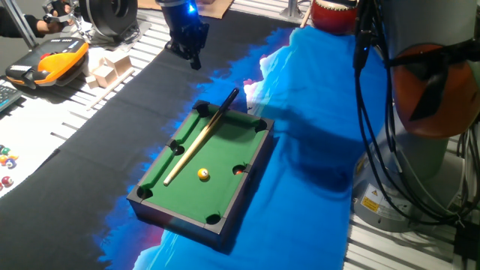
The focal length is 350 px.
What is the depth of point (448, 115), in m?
0.474
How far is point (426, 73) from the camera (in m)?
0.470
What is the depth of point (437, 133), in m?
0.492
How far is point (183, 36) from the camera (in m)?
0.753
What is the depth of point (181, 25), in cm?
72.2
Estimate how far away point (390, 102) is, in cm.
53.9
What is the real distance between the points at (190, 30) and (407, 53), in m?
0.460
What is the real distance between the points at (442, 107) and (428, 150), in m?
0.078
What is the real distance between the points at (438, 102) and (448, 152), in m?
0.089
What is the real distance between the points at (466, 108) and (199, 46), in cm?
55.0
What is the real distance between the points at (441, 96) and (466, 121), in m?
0.050
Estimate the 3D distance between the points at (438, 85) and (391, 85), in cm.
6.9
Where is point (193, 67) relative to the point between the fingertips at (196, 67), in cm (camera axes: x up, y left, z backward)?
-0.5, 0.5, 1.8
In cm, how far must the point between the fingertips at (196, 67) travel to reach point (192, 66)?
2.1
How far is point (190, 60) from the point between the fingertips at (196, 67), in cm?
3.1
